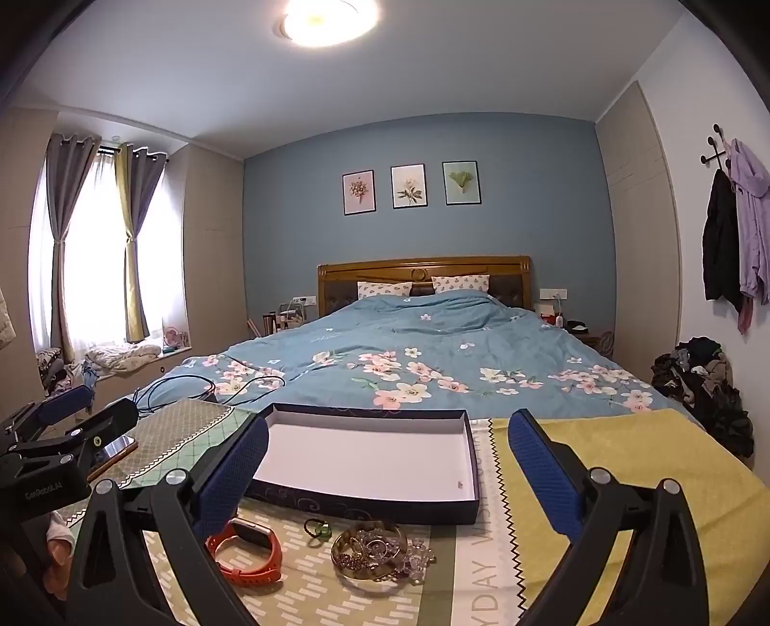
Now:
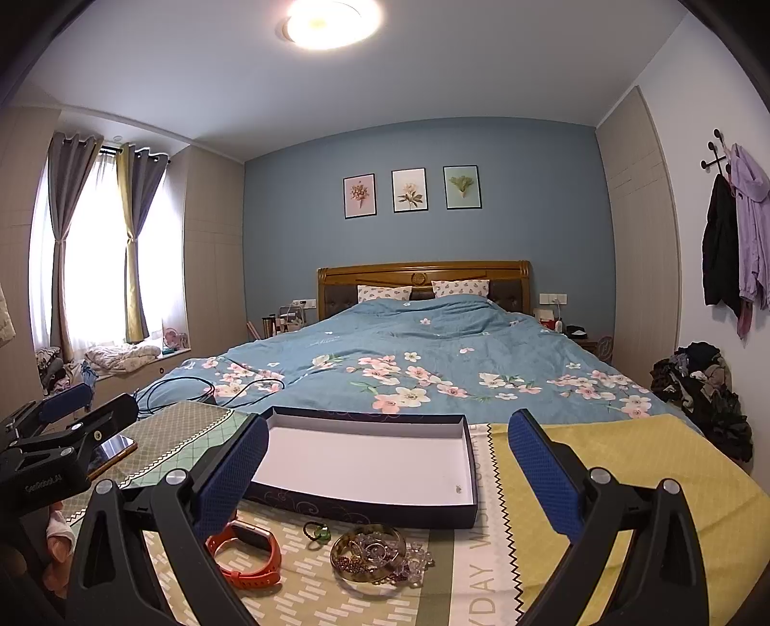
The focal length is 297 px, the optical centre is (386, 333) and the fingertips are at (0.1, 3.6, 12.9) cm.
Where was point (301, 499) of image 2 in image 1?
[302, 496]
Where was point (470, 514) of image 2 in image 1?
[472, 509]
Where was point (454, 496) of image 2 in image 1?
[456, 491]
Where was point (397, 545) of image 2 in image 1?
[399, 541]
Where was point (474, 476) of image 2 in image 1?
[476, 471]
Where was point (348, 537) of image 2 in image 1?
[349, 533]
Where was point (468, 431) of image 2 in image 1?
[469, 427]
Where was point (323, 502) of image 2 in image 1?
[324, 499]
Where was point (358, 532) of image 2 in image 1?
[359, 529]
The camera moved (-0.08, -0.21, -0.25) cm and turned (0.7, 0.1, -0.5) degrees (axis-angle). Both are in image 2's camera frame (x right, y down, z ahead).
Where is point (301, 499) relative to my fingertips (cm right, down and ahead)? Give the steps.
Same point in image 1: (302, 496)
Lens distortion: too large to triangulate
Depth by eye ≈ 24.3 cm
Right of the camera ≈ -8.2 cm
Down from the camera ≈ 15.9 cm
Offset = (right, down, depth) - fingertips = (-8.2, 15.9, 24.3) - (0.1, 3.6, 12.9) = (-8.3, 12.3, 11.4) cm
Would closing now pinch that exact spot? no
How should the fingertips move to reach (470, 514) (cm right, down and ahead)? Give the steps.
Same point in image 1: (472, 509)
Lens distortion: too large to triangulate
Depth by eye ≈ 21.8 cm
Right of the camera ≈ 7.4 cm
Down from the camera ≈ 15.9 cm
Offset = (right, down, depth) - fingertips = (7.4, 15.9, 21.8) - (0.1, 3.6, 12.9) = (7.3, 12.3, 8.9) cm
Would closing now pinch that exact spot? no
